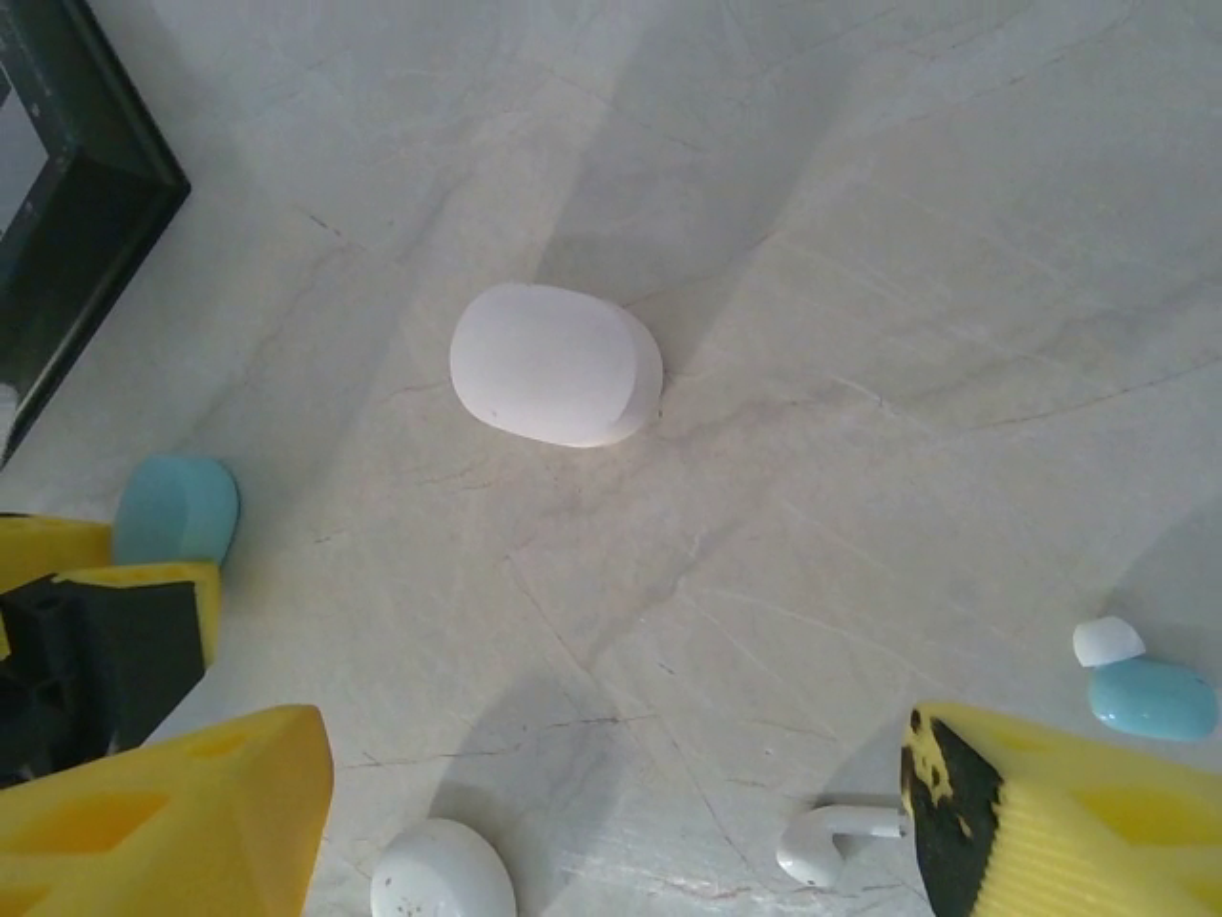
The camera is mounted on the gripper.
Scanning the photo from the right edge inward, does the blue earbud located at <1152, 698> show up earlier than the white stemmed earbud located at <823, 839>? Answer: Yes.
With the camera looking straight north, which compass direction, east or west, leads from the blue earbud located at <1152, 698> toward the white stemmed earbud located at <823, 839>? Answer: West.
